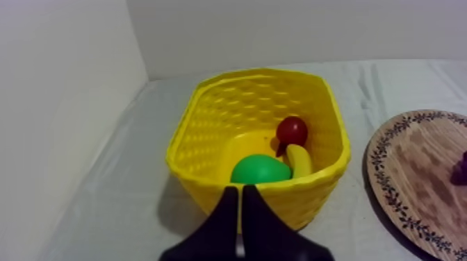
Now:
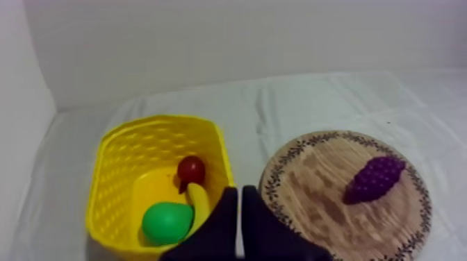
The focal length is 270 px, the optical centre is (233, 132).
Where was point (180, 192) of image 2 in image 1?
[277, 155]
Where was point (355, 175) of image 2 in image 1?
[463, 156]
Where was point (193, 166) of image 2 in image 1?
[295, 126]
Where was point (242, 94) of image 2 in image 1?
[345, 72]
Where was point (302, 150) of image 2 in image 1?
[408, 125]
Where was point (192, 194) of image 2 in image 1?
[292, 155]
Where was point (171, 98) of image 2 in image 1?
hidden
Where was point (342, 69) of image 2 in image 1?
[443, 59]
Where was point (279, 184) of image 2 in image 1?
[385, 155]
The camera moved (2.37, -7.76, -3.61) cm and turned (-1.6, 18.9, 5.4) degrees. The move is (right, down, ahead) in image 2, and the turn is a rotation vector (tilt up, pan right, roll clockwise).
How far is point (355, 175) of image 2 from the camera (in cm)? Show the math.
In image 1: (463, 156)
Lens distortion: too large to triangulate
Estimated depth ≈ 44.2 cm
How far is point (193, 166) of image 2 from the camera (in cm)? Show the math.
In image 1: (295, 126)
Lens distortion: small
Corrected for the turn = (295, 126) rotated by (1.6, -18.9, -5.4) degrees = (204, 117)
Parallax in y = 117 - 166 = -49 px
Pixels from centre = 117 - 132 = -15 px
Depth = (focal length × move down - pixels from centre × move ahead) / parallax = (270 × (-7.76) - (-15) × (-3.61)) / (-49) = (-2095.2 - 54.15) / (-49) = -2149.35 / (-49) = 43.9 cm
